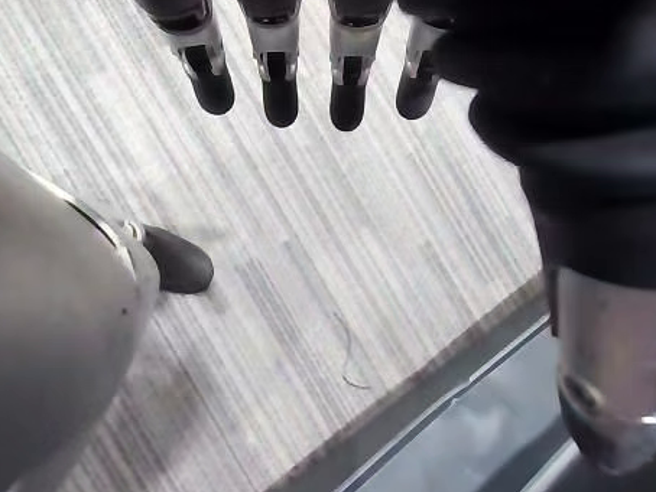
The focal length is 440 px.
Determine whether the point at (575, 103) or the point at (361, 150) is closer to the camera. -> The point at (575, 103) sits closer.
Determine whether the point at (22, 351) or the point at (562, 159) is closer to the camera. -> The point at (562, 159) sits closer.
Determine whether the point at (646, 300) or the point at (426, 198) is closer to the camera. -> The point at (646, 300) sits closer.
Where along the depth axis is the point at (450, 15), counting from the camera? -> 6.4cm, roughly.
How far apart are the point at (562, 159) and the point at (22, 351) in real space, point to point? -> Best guess: 14.0cm.
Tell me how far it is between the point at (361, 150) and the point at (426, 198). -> 13.1cm
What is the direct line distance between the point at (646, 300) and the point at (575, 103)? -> About 3.6cm, straight-line.
